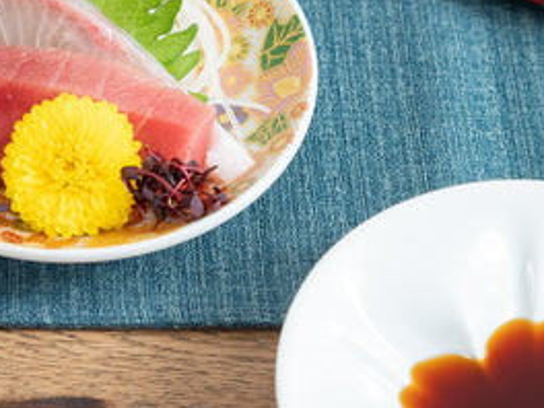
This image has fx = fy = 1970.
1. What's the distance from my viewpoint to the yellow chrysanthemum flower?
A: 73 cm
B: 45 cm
B
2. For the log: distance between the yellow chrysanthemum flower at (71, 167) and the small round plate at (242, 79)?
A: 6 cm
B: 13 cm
A
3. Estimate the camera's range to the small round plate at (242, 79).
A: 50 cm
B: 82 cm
A
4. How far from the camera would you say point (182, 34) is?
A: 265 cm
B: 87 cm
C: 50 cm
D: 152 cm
C
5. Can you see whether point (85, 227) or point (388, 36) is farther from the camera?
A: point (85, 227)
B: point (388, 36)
B
